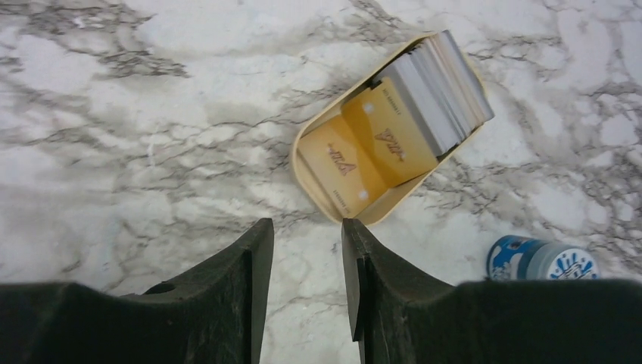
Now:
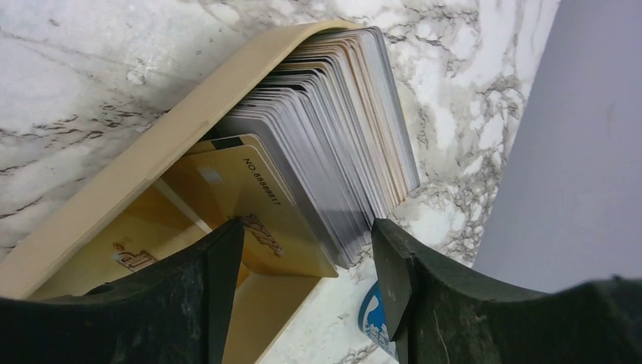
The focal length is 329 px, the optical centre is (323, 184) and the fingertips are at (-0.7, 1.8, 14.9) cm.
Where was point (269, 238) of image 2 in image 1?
[396, 145]
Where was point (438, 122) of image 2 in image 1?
[539, 114]
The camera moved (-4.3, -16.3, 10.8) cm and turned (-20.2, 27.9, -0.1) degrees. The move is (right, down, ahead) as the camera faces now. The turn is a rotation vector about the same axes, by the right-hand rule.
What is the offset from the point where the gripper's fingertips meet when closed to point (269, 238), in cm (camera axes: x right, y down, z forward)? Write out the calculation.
In image 1: (396, 145)
Lens distortion: small
Without the rotation = (396, 145) rotated by (20.2, -27.9, 0.1) degrees = (230, 13)
Disparity in y = 13 - 238 = -225 px
Pixels from centre = 13 - 184 = -171 px
Depth = (focal length × move down - pixels from centre × move ahead) / disparity = (329 × (-16.3) - (-171) × 10.8) / (-225) = (-5362.7 - (-1846.8)) / (-225) = -3515.9 / (-225) = 15.6 cm
Right of the camera = (x - centre x) × depth / focal length = (269 - 323) × 15.6 / 329 = -2.6 cm
Down from the camera = (y - centre y) × depth / focal length = (238 - 184) × 15.6 / 329 = 2.6 cm
Offset = (right, down, depth) - fingertips = (-2.6, 2.6, 15.6) - (-0.7, 1.8, 14.9) = (-1.9, 0.8, 0.7) cm
Between the fingers? maybe
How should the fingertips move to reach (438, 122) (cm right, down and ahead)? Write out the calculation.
In image 1: (539, 114)
Lens distortion: small
Without the rotation = (539, 114) rotated by (20.2, -27.9, 0.1) degrees = (367, 1)
Disparity in y = 1 - 122 = -121 px
Pixels from centre = 1 - 184 = -183 px
Depth = (focal length × move down - pixels from centre × move ahead) / disparity = (329 × (-16.3) - (-183) × 10.8) / (-121) = (-5362.7 - (-1976.4)) / (-121) = -3386.3 / (-121) = 28.0 cm
Right of the camera = (x - centre x) × depth / focal length = (438 - 323) × 28.0 / 329 = 9.8 cm
Down from the camera = (y - centre y) × depth / focal length = (122 - 184) × 28.0 / 329 = -5.3 cm
Offset = (right, down, depth) - fingertips = (9.8, -5.3, 28.0) - (-0.7, 1.8, 14.9) = (10.5, -7.1, 13.1) cm
Between the fingers? no
